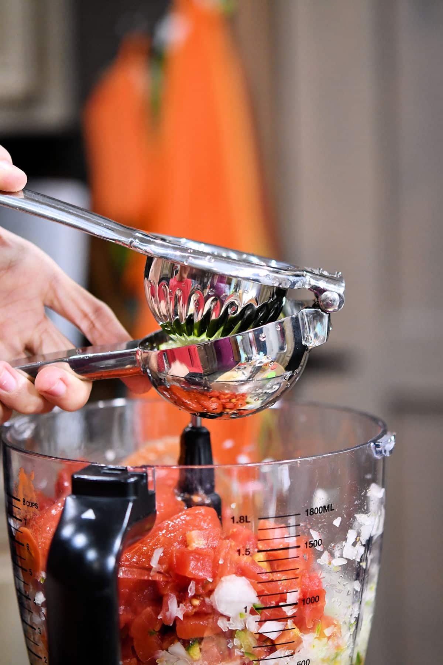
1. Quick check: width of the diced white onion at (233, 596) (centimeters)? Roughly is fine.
2 cm.
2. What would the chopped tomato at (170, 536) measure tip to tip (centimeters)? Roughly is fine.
5 cm.
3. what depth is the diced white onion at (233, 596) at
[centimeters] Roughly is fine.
41 cm.
